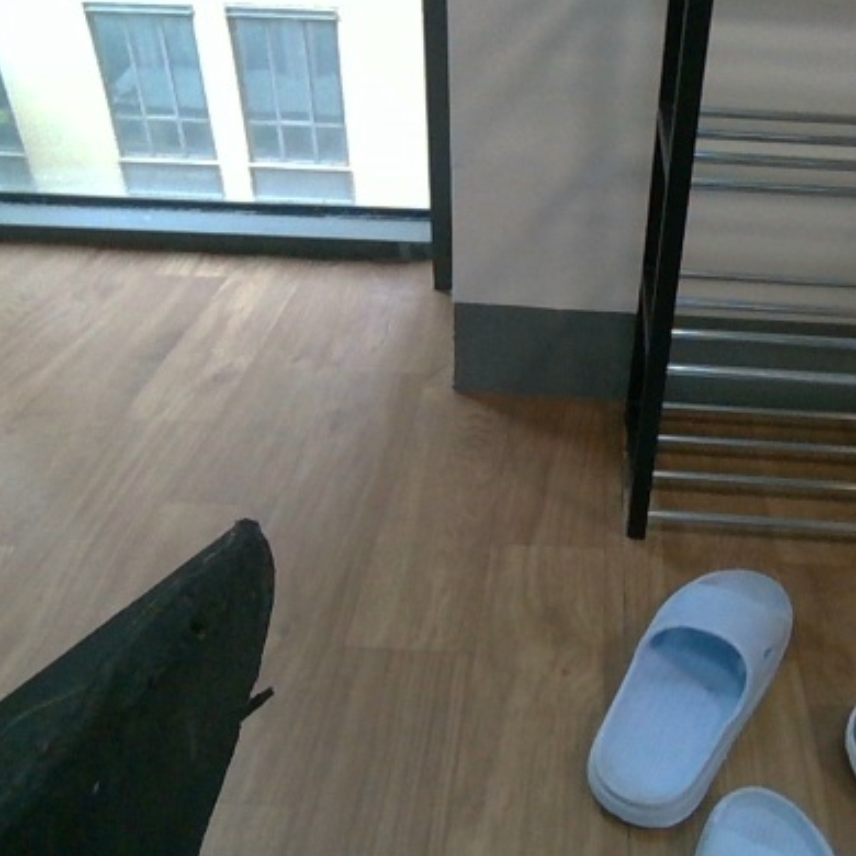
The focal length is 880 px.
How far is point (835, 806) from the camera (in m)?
0.603
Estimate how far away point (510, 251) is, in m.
0.906
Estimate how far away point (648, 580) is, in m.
0.769
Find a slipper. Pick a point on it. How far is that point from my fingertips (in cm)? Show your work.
Where the fingertips would meet: at (618, 552), depth ≈ 10.2 cm
Slipper: at (714, 642), depth ≈ 66.6 cm
Forward = object depth − fingertip depth = 66.6 − 10.2 = 56.4 cm
Right of the fingertips ≈ 12.3 cm
Down from the fingertips ≈ 18.7 cm
Total distance = √(forward² + right² + down²) = √(56.4² + 12.3² + 18.7²) = 60.7 cm
